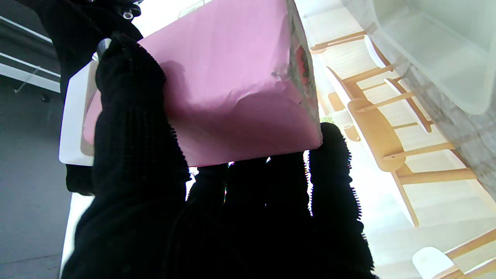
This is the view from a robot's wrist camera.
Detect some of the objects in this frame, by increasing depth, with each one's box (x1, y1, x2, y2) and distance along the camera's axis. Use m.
white plastic container: [369, 0, 496, 114], 0.230 m
wooden chair: [348, 98, 476, 227], 0.394 m
wooden chair: [327, 66, 432, 133], 0.504 m
wooden chair: [310, 31, 391, 68], 0.516 m

